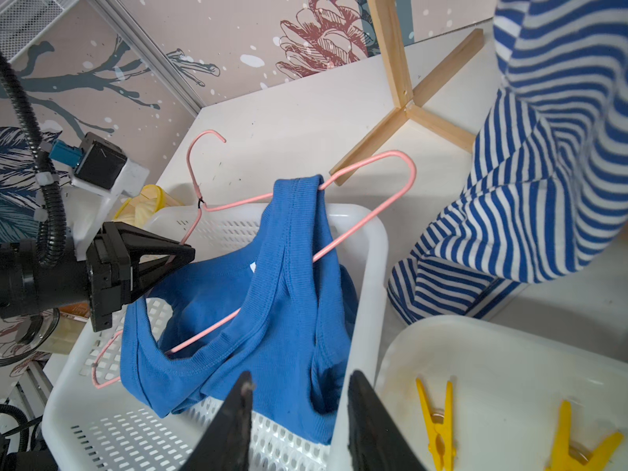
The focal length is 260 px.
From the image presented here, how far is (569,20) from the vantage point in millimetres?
100

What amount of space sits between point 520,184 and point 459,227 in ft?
0.188

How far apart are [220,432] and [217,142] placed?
2.120 ft

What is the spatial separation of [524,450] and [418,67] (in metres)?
0.451

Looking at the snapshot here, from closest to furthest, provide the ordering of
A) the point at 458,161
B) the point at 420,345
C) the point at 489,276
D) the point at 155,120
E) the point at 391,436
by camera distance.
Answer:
the point at 391,436, the point at 420,345, the point at 489,276, the point at 458,161, the point at 155,120

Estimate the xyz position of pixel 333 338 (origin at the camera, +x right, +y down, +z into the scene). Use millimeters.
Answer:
(14, 71, 200)

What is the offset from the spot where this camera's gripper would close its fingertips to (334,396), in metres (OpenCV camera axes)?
(0.020, 0.065, 0.109)

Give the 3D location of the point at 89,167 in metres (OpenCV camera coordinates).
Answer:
(-0.175, -0.050, 0.193)

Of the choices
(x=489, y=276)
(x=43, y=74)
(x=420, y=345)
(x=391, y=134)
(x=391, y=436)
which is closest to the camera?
(x=391, y=436)

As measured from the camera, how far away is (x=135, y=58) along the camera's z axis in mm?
663

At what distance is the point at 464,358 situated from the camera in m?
0.226

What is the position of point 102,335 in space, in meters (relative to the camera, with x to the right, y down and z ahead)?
(-0.269, 0.118, 0.319)

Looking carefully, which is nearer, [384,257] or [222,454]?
[222,454]

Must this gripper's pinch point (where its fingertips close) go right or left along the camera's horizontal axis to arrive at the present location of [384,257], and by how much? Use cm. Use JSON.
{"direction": "right", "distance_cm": 5.5}

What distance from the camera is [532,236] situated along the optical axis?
0.185 m

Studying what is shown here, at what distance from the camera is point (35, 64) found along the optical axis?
0.511 metres

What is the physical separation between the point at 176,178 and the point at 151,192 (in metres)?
0.113

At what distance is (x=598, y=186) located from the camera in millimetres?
115

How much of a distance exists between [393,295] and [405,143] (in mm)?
205

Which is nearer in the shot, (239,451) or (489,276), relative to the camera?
(239,451)

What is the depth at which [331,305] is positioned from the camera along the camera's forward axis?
20.6 centimetres

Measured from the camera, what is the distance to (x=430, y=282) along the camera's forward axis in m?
0.243

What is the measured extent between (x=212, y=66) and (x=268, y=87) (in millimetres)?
162

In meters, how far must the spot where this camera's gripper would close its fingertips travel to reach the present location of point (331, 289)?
0.117

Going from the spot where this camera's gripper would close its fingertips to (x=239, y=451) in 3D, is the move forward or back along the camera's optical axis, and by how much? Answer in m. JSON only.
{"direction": "back", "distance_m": 0.018}

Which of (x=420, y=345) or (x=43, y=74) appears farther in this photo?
(x=43, y=74)

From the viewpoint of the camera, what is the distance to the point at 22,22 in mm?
457
